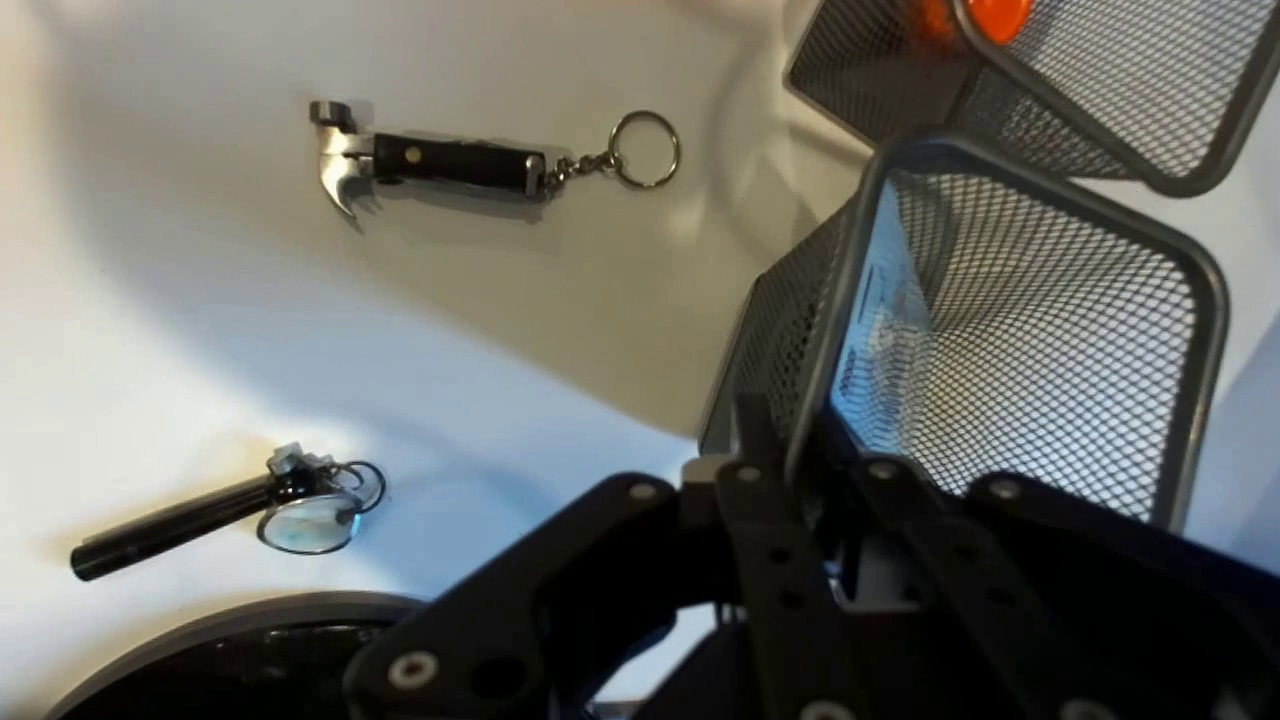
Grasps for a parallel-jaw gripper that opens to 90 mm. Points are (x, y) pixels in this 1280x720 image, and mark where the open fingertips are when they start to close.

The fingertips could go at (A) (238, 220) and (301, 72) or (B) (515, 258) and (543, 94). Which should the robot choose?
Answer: B

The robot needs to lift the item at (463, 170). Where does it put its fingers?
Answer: [[430, 224], [451, 105]]

